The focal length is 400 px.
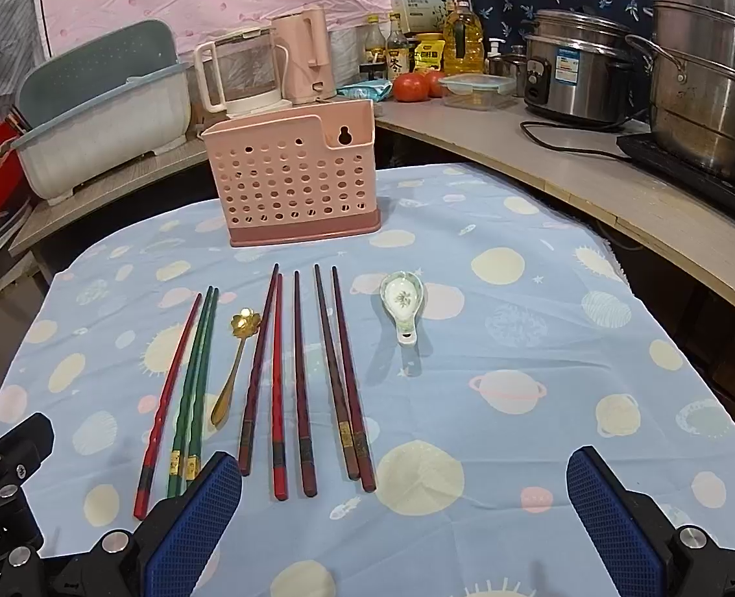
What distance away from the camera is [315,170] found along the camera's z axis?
1.358 feet

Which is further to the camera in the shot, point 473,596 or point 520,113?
point 520,113

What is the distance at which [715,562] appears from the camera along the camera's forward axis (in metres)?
0.042

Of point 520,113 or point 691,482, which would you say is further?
point 520,113

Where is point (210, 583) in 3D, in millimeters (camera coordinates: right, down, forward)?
(-93, 154, 171)

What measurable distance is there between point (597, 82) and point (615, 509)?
0.854m

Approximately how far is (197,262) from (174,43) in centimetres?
61.5

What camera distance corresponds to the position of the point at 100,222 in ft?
2.193

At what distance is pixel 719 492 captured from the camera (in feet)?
0.540

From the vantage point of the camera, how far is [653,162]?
489 mm

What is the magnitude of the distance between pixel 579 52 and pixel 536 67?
4.28 inches

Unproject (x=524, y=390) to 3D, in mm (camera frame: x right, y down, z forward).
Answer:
(109, 63, 260)

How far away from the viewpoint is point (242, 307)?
0.370 metres

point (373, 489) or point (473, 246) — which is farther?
point (473, 246)

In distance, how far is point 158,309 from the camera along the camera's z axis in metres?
0.387

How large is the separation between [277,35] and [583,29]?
2.167 feet

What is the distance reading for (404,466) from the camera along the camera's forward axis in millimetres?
224

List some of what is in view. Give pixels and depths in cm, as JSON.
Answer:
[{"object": "blue patterned tablecloth", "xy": [501, 427], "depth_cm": 23.8}, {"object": "white ceramic spoon", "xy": [402, 304], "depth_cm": 34.5}, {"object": "pink perforated utensil holder", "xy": [300, 180], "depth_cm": 42.1}, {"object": "curved wooden counter", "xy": [631, 193], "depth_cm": 44.9}, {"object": "gold flower spoon", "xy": [232, 362], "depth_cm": 31.3}]
